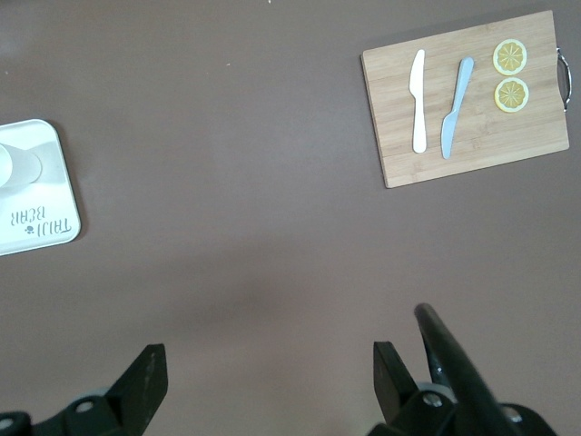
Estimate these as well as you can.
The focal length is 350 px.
Checking: how far is the tray at (41, 204) from my camera right now?
(a) 29 centimeters
(b) 63 centimeters
-> (b)
Which is closer to the camera if you compare pixel (540, 145) and pixel (388, 398)?
(a) pixel (540, 145)
(b) pixel (388, 398)
-> (b)
Check whether the distance from the camera to pixel (391, 127) is below 30 centimeters.
(a) Yes
(b) No
-> (b)
Please tell me the depth of pixel (49, 213) as seen from the camera.
(a) 32 centimeters
(b) 63 centimeters
-> (b)
Work out how far pixel (468, 42) is from the camera's viewpoint.
(a) 60 centimeters
(b) 39 centimeters
(c) 25 centimeters
(d) 16 centimeters
-> (a)
What's the spatial distance between the tray at (41, 204) and pixel (540, 145)?
(a) 90 centimeters
(b) 51 centimeters
(c) 284 centimeters
(d) 160 centimeters
-> (a)
